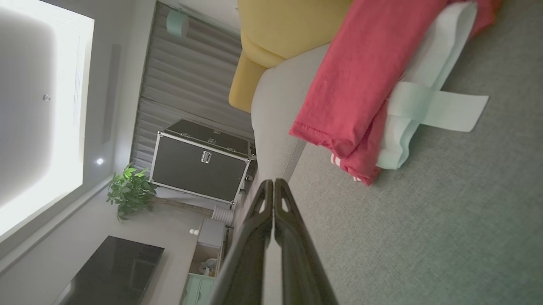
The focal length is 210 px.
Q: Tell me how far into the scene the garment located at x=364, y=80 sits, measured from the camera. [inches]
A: 6.9 in.
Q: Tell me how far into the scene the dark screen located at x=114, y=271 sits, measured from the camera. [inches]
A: 88.2 in.
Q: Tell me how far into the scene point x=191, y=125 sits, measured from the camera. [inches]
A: 125.0 in.
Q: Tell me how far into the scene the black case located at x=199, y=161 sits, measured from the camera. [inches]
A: 106.0 in.
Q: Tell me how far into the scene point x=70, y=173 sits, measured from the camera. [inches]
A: 107.3 in.
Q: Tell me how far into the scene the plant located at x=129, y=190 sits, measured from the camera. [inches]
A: 116.6 in.
